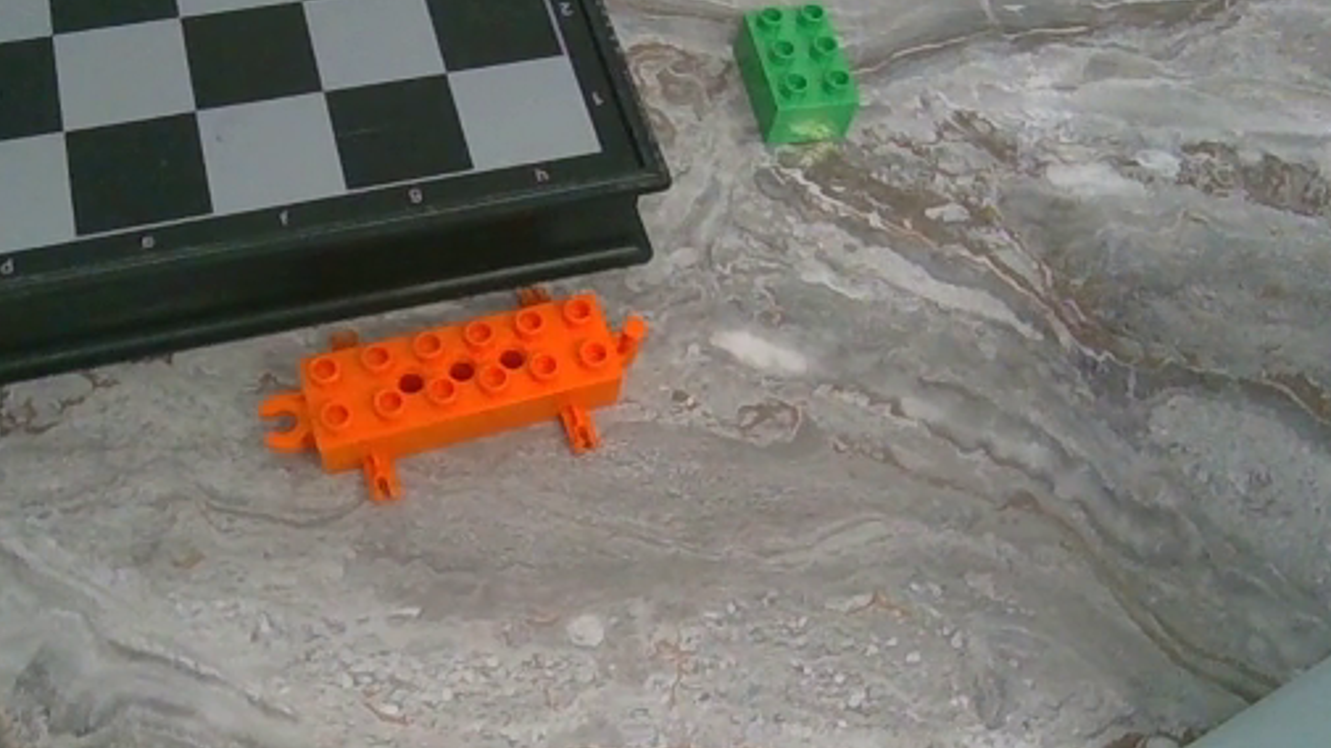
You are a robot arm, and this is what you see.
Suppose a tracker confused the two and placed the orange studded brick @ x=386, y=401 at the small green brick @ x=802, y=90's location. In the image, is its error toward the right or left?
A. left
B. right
B. right
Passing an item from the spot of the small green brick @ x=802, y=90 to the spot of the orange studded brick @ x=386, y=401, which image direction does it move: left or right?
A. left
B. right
A. left
